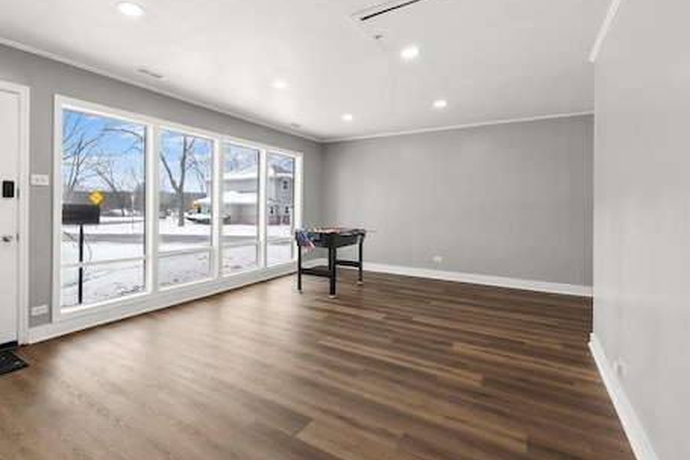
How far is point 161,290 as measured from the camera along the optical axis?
413cm

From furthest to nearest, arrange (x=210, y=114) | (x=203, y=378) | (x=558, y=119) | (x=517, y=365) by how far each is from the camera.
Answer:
(x=558, y=119)
(x=210, y=114)
(x=517, y=365)
(x=203, y=378)

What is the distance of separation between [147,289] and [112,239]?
2.44ft

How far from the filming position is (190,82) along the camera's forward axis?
3753 millimetres

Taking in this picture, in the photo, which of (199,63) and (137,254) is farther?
(137,254)

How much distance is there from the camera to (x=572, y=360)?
131 inches

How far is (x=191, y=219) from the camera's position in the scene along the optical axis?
4.76m

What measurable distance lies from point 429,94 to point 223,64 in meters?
2.65

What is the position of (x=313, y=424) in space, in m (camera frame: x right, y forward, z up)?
(-0.22, 2.10, -1.15)

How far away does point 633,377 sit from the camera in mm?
2320

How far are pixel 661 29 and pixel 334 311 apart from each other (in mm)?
3580

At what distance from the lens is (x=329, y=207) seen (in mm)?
7614

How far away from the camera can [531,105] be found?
5.30 meters

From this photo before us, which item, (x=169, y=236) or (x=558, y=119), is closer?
(x=169, y=236)

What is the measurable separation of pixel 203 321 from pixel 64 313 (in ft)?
4.57

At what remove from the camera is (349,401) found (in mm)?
2389

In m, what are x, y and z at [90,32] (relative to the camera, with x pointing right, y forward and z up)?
(-2.15, 2.54, 1.66)

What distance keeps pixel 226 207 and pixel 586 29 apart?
14.8ft

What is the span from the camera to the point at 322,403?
2.34 m

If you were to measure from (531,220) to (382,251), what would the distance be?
253 cm

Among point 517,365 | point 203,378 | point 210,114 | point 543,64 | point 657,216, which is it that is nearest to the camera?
point 657,216

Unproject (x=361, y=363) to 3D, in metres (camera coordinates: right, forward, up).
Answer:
(0.09, 2.97, -1.09)

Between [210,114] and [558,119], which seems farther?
[558,119]
